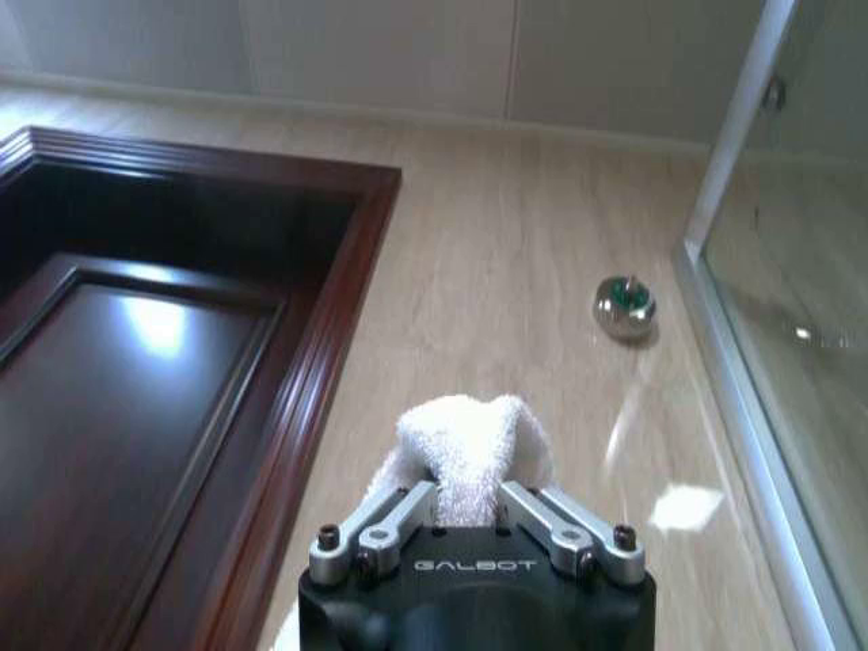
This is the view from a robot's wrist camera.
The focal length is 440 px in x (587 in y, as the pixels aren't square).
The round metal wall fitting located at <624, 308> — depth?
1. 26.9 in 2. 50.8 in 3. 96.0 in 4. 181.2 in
1.
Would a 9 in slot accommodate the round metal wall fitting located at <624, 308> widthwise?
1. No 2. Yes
2.
